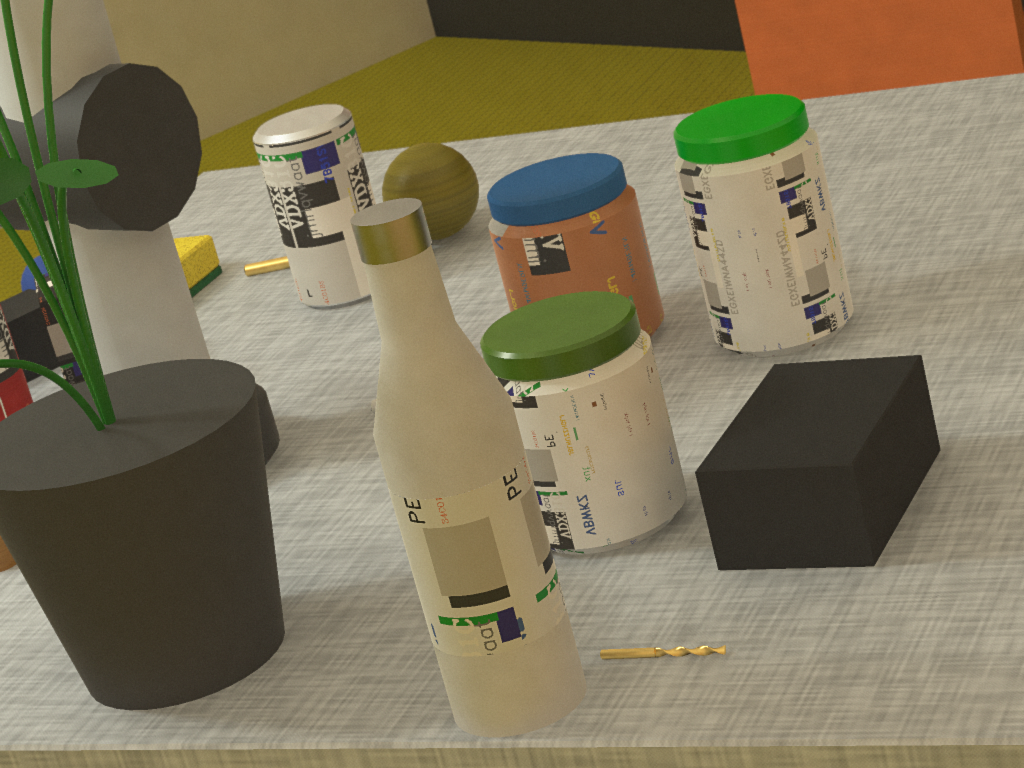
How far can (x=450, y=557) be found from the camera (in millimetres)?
1069

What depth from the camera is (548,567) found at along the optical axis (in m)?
1.09

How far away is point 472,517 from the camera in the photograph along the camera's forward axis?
3.484 feet

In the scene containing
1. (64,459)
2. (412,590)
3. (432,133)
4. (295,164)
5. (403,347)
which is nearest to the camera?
(403,347)

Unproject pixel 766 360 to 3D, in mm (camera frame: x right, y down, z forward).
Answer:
(141, -13, 1422)

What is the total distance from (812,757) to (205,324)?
2.568 feet

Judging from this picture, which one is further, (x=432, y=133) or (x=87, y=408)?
(x=432, y=133)

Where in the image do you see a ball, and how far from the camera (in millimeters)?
[435,186], 1730 millimeters

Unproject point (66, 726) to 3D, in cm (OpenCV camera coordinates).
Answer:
(-21.0, 16.2, 121.2)

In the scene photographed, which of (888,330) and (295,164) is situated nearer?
(888,330)

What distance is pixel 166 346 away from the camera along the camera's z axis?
1424 millimetres

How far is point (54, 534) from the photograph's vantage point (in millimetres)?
1159

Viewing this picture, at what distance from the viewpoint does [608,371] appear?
121.3 centimetres

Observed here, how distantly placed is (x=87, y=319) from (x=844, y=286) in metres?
0.45

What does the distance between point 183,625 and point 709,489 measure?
0.25 meters

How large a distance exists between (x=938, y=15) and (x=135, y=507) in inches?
117.64

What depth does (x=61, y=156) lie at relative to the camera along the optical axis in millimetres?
1356

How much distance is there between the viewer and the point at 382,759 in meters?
1.12
